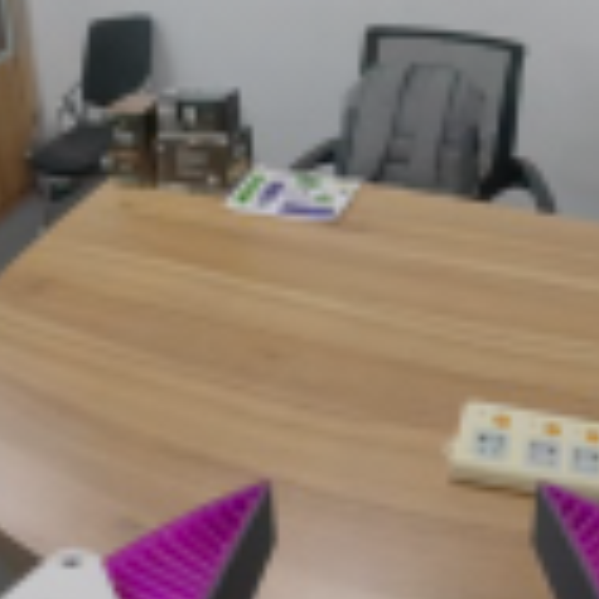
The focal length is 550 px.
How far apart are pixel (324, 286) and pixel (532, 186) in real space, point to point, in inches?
~27.2 inches
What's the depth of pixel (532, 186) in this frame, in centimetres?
~113.6 centimetres
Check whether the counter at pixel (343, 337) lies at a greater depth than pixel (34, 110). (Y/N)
N
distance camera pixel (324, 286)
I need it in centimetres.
~70.4 centimetres
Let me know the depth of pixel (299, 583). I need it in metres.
~0.412 metres
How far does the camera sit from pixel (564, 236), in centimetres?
~76.1 centimetres
